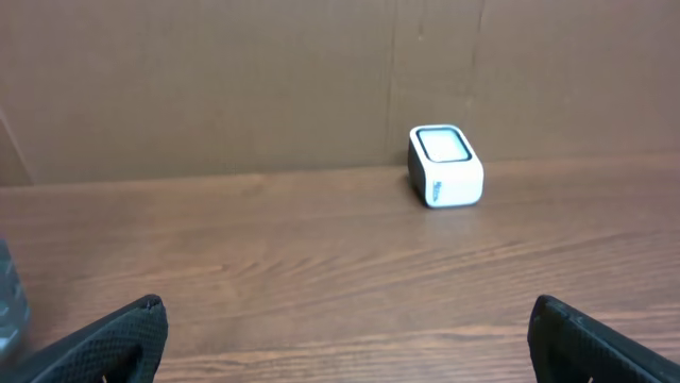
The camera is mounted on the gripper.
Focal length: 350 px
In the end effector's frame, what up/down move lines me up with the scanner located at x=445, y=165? The gripper should go 11.3 centimeters down.
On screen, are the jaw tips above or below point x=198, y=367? In the shot, the jaw tips are above point x=198, y=367.
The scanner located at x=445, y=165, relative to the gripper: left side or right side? From what I can see, right.
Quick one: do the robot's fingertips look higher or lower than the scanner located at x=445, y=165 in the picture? In the picture, the robot's fingertips appear lower than the scanner located at x=445, y=165.
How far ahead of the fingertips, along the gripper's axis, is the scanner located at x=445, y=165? Around 39.7 centimeters to go.
